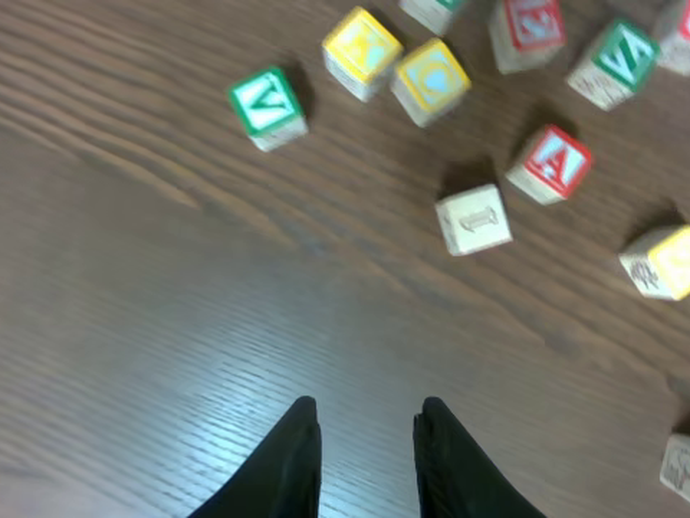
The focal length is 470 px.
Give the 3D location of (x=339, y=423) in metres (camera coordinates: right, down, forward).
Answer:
(-0.003, 0.098, 0.278)

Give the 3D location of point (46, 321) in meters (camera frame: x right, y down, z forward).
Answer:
(-0.176, 0.037, 0.281)

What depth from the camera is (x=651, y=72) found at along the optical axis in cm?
27.5

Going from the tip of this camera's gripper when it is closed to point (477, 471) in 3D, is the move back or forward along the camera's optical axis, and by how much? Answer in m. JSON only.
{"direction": "back", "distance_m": 0.029}

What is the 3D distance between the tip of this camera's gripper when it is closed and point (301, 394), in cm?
19.1

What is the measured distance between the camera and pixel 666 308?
0.902ft

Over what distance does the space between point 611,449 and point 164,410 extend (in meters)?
0.27

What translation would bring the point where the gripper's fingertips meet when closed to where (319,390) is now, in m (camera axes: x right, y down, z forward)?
(-0.018, 0.044, 0.183)

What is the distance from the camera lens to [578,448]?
276 millimetres

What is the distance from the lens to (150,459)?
280 millimetres

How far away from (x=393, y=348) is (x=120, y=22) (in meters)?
0.25

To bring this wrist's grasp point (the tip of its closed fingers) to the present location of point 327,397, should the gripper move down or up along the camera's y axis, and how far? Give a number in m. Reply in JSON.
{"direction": "down", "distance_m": 0.049}

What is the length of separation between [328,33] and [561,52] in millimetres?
141

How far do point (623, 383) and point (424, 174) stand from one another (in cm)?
17.5

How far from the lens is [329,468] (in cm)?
27.8

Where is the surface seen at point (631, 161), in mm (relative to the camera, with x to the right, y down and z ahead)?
(175, -59, 276)

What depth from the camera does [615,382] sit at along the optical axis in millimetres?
275

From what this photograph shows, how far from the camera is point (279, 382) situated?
0.914ft

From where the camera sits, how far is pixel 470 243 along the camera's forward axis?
247mm

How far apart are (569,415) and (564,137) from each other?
0.16 metres

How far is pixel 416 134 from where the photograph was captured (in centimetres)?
27.8

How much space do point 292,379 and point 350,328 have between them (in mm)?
45
